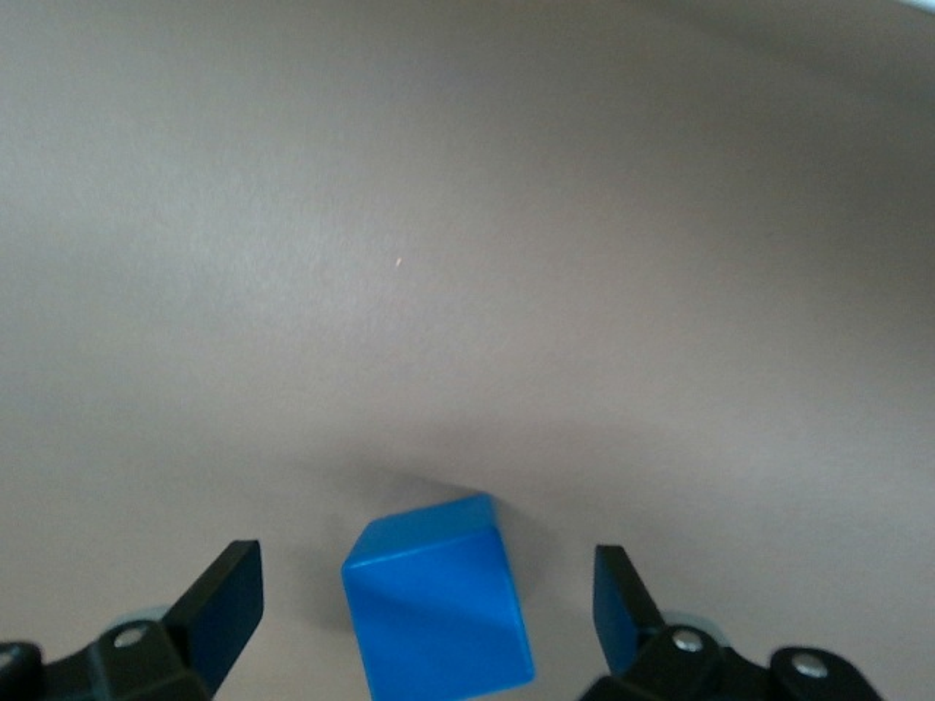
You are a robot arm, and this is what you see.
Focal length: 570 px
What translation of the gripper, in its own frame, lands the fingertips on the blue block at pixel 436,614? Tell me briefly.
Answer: Head 0.1 centimeters to the right, 1.6 centimeters down and 0.3 centimeters back.
